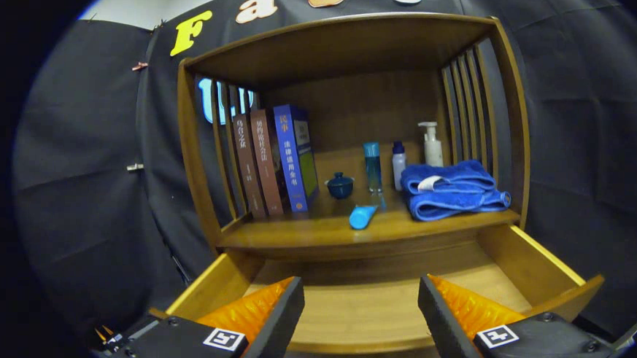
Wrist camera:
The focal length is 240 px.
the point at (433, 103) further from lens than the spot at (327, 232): Yes.
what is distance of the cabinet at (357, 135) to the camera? 66.7cm.
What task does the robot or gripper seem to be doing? It seems to be working at a wooden shelf unit with an open drawer, perhaps to put things away or take them out.
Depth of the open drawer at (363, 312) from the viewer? 31.9cm.
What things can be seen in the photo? There are books, a small teal lidded pot, bottles, a blue spoon-like item, blue cloths, a wooden shelf unit with a drawer, dark curtains, colourful letters and two gripper fingers.
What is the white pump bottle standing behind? The folded blue cloths
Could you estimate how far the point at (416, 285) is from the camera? 35.3cm.
